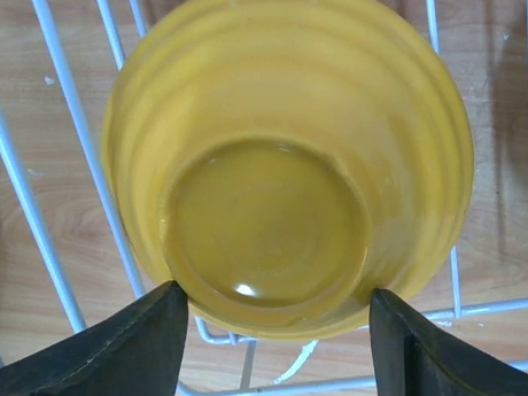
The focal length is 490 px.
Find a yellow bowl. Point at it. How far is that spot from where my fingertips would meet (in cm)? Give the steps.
Where the fingertips would meet: at (276, 294), depth ≈ 14.9 cm
Yellow bowl: at (288, 142), depth ≈ 11.8 cm
Ahead = object depth - fingertip depth = 11.8 - 14.9 = -3.1 cm
Right of the fingertips ≈ 0.4 cm
Down from the fingertips ≈ -4.0 cm
Distance = sqrt(ahead^2 + right^2 + down^2) = sqrt((-3.1)^2 + 0.4^2 + (-4.0)^2) = 5.1 cm
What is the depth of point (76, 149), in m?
0.203
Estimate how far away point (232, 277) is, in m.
0.132
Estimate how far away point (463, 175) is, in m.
0.150
